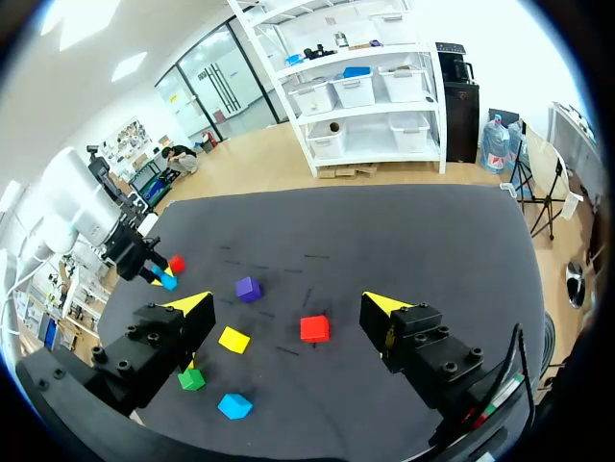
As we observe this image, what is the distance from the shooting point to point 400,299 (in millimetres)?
234

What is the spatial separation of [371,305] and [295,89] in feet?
5.152

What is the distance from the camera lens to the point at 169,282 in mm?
410

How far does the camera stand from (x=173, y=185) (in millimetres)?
3810

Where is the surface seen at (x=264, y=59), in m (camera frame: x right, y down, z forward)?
(-0.214, -1.198, 1.103)

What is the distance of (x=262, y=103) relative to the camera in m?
3.469

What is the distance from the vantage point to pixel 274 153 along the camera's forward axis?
103.70 inches

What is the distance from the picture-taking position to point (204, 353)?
0.278 meters

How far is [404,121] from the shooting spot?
1273 millimetres

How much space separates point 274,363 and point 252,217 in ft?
1.102

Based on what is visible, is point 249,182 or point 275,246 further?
point 249,182

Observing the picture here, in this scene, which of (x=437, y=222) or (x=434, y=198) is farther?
(x=434, y=198)

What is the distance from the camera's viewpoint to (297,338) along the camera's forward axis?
0.254 meters

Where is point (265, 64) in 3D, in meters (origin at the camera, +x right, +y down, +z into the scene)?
(-0.208, -1.169, 1.132)

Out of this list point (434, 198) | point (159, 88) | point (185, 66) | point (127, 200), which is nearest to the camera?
point (434, 198)

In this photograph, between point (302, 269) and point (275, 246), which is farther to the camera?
point (275, 246)

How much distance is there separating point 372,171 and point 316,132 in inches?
22.65

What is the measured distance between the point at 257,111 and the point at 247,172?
78.00 inches

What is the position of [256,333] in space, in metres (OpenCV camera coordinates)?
(-0.059, 0.170, 0.280)

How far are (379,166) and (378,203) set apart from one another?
1.421m

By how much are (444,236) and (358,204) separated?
0.176 metres

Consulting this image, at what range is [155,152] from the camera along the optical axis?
405.2cm

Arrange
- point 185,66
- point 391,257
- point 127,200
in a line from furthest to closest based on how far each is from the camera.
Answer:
point 185,66, point 127,200, point 391,257
